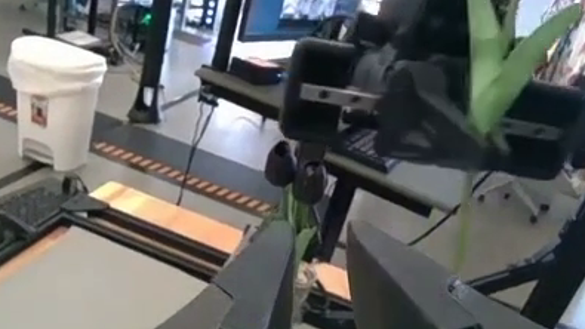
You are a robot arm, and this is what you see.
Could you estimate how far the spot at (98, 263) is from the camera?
Maybe 28.3 in.
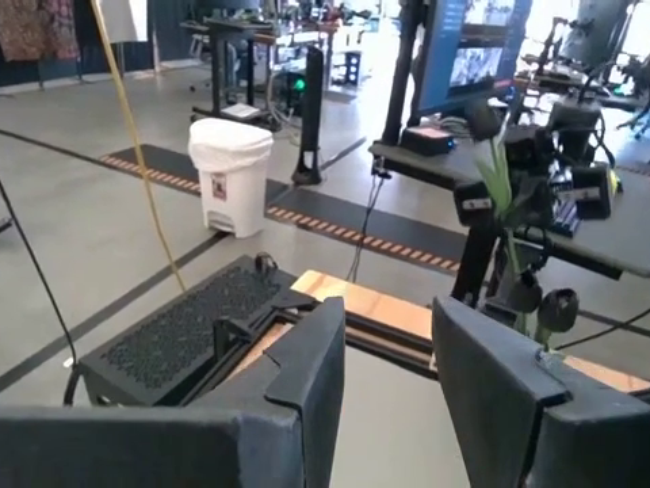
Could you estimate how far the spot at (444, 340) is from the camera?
Maybe 4.0 in.
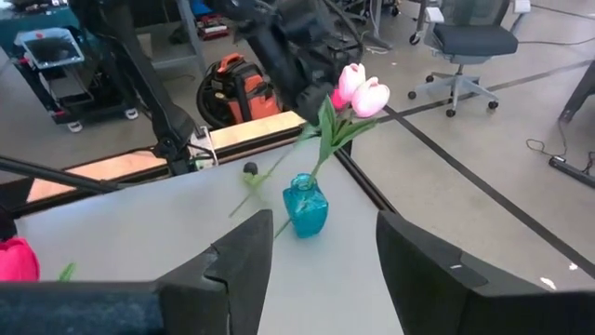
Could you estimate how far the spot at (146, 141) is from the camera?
Maybe 89.6 in.
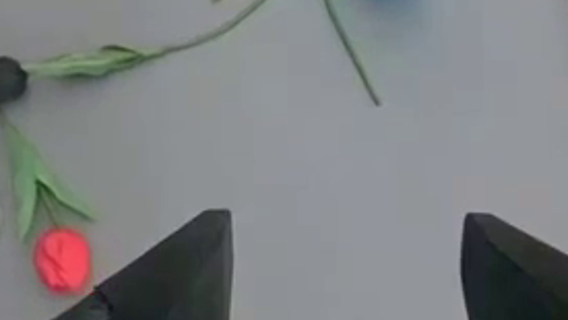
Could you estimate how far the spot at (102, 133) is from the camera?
Maybe 20.8 in.
